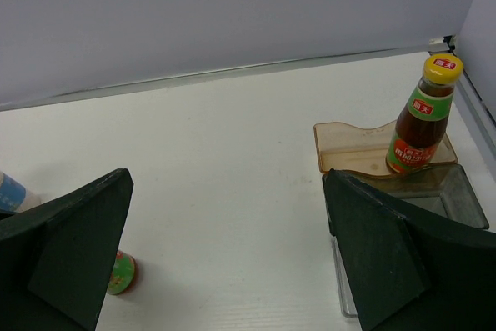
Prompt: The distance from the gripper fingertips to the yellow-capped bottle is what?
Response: 0.295 meters.

